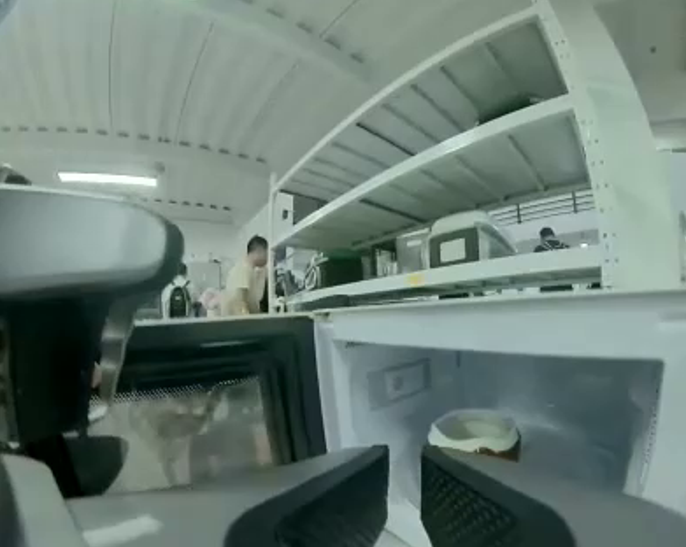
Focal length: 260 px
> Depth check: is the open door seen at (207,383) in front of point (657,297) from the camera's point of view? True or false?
false
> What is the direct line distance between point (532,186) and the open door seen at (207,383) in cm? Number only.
130.1
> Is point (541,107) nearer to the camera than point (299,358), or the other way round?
point (299,358)
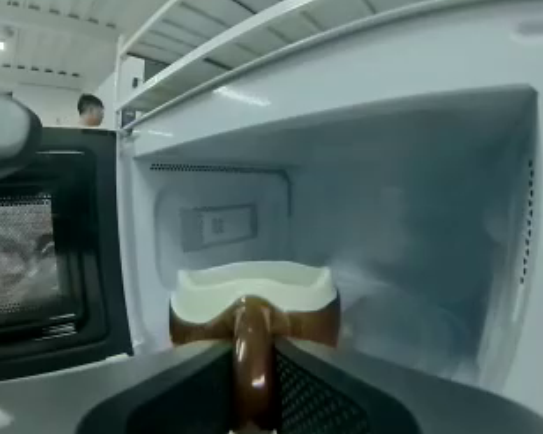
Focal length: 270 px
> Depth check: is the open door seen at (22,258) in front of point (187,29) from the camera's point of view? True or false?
true
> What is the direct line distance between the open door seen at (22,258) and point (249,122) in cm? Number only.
24.9
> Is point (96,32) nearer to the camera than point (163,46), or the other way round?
point (163,46)
